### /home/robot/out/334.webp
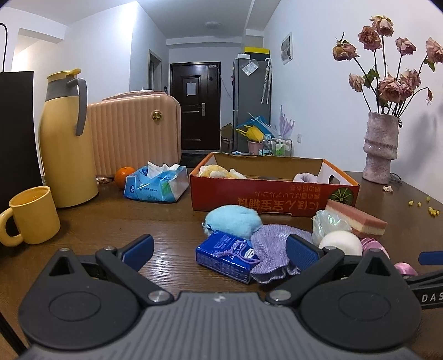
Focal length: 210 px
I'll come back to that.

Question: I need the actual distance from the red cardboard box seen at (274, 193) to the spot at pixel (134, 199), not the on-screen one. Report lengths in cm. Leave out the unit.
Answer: 29.4

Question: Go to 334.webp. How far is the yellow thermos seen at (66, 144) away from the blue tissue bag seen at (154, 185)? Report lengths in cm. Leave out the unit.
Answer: 21.8

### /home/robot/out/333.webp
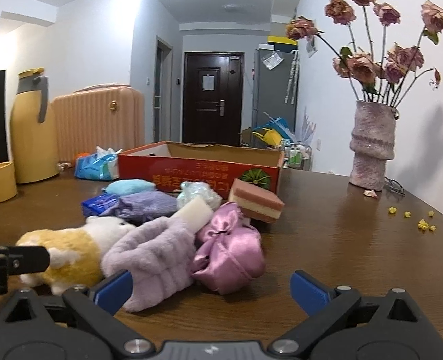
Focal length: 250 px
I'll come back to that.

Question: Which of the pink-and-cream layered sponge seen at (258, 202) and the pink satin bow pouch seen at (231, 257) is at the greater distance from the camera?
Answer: pink-and-cream layered sponge

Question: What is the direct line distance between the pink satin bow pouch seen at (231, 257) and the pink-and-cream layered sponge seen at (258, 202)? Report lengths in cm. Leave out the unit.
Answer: 13.2

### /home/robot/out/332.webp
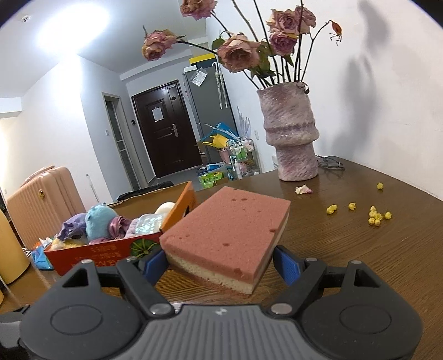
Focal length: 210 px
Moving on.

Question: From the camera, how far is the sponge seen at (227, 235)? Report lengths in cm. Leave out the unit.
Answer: 12.6

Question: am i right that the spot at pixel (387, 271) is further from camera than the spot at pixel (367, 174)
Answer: No

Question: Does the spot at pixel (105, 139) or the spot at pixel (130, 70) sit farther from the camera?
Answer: spot at pixel (130, 70)

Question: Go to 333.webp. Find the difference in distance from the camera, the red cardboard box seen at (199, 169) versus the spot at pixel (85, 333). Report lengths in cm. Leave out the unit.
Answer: 39.6

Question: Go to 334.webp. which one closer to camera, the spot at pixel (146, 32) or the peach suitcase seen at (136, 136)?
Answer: peach suitcase seen at (136, 136)

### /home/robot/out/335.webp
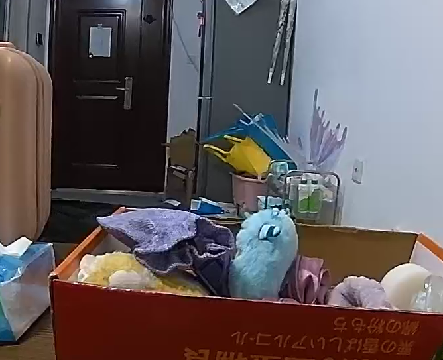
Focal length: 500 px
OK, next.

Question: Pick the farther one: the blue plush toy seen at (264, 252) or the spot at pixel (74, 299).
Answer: blue plush toy seen at (264, 252)

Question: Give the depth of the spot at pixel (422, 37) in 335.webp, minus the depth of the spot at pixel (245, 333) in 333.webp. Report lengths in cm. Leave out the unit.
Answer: 123.5

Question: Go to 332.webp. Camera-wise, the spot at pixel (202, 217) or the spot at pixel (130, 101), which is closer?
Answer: spot at pixel (202, 217)

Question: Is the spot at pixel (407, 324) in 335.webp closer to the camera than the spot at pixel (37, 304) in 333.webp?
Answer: No

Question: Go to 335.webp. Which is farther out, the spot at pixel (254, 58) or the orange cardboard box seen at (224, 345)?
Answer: spot at pixel (254, 58)

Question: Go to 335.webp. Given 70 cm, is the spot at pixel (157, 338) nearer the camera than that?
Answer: Yes

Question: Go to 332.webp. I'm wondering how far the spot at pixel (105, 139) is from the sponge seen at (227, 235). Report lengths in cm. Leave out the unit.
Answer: 328.5

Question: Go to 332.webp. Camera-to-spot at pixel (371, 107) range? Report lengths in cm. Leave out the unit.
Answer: 36.0

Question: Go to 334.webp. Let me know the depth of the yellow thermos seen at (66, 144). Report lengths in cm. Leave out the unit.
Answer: 33.7

